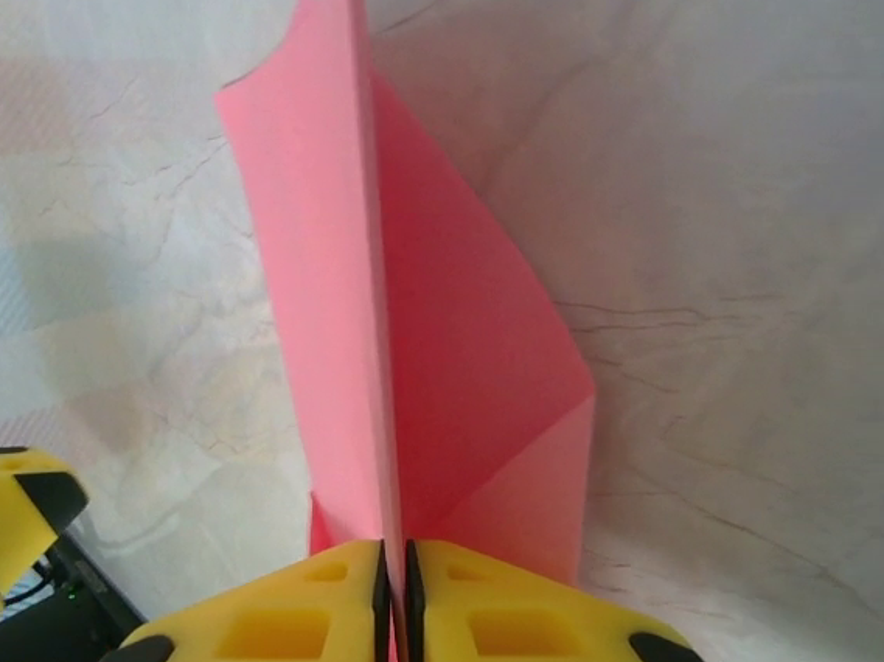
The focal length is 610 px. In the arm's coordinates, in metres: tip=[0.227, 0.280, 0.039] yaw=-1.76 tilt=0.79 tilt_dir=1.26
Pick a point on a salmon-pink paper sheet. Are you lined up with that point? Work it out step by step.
Salmon-pink paper sheet: at (445, 392)
Spot straight below the gripper: (490, 502)
Error right in the picture ≈ -0.011 m
Error up in the picture ≈ 0.017 m
Picture right, in the arm's axes = (cos(yaw), sin(yaw)) = (cos(-1.76), sin(-1.76)) = (-0.188, -0.982)
Picture up, in the arm's axes = (-sin(yaw), cos(yaw)) = (0.982, -0.188)
Move = error right × picture right + error up × picture up = -0.011 × (-0.188, -0.982) + 0.017 × (0.982, -0.188) = (0.019, 0.008) m
New position = tip + move = (0.227, 0.280) + (0.019, 0.008) = (0.246, 0.288) m
Length of the move = √(0.019² + 0.008²) = 0.021 m
Lined up (within 0.02 m)? 0.021 ≥ 0.02, so no
